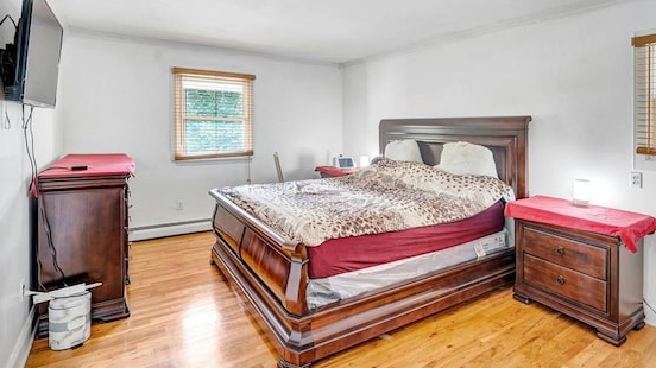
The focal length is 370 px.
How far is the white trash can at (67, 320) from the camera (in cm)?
232.0
